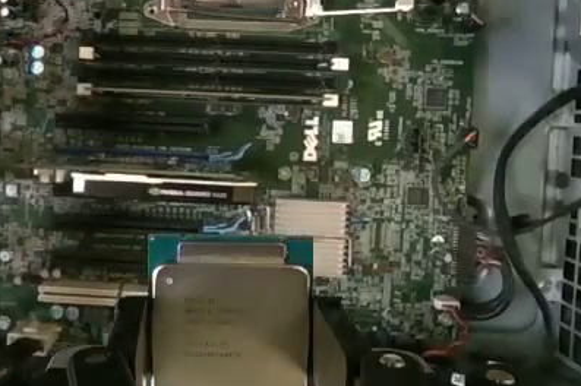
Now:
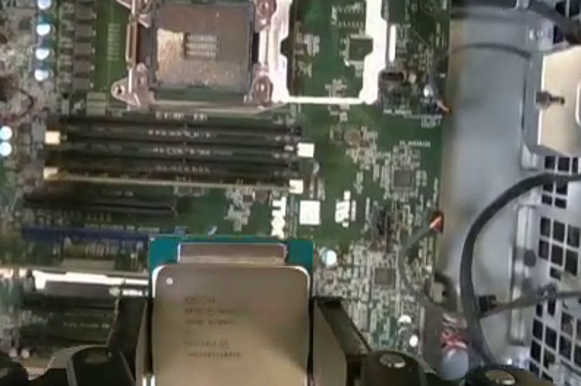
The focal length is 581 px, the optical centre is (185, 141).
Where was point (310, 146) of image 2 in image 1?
[345, 61]
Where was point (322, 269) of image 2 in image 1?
[355, 191]
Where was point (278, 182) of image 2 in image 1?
[311, 100]
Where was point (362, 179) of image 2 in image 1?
[394, 98]
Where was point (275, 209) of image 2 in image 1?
[308, 128]
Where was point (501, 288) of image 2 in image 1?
[534, 207]
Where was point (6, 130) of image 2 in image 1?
[38, 49]
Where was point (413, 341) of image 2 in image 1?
[447, 259]
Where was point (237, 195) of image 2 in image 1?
[270, 113]
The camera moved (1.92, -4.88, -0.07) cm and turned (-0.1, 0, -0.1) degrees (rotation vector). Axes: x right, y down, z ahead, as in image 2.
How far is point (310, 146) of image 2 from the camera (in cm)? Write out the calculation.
In image 1: (345, 61)
Lens distortion: small
Corrected for the turn = (345, 61) rotated by (0.1, 0, 0.1) degrees = (345, 60)
Disparity in y = 60 − 146 = -86 px
Pixels from centre = 60 − 141 = -81 px
Depth = (focal length × move down − pixels from centre × move ahead) ÷ disparity = (581 × (-4.88) − (-81) × (-0.07)) ÷ (-86) = (-2835.28 − 5.67) ÷ (-86) = -2840.95 ÷ (-86) = 33.0 cm
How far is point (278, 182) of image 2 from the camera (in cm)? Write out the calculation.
In image 1: (311, 100)
Lens distortion: small
Corrected for the turn = (311, 100) rotated by (0.1, 0, 0.1) degrees = (311, 99)
Disparity in y = 99 − 182 = -83 px
Pixels from centre = 99 − 141 = -42 px
Depth = (focal length × move down − pixels from centre × move ahead) ÷ disparity = (581 × (-4.88) − (-42) × (-0.07)) ÷ (-83) = (-2835.28 − 2.94) ÷ (-83) = -2838.22 ÷ (-83) = 34.2 cm
